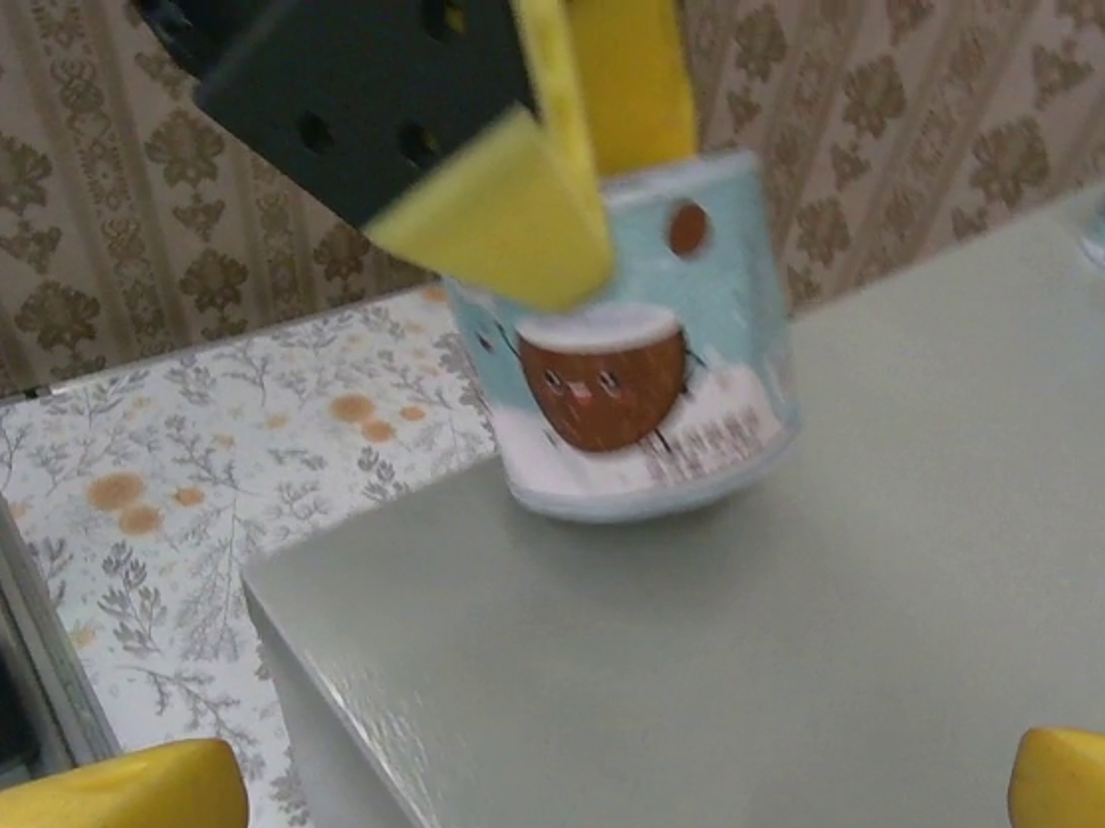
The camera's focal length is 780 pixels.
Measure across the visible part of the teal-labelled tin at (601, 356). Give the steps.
Actual span ≈ 6.9 cm
Edges: (480, 387), (786, 310)
Span in pixels = √((786 − 480)² + (387 − 310)²) = 316 px
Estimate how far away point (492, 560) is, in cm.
18.6
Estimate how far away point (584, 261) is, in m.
0.134
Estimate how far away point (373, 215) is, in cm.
12.1
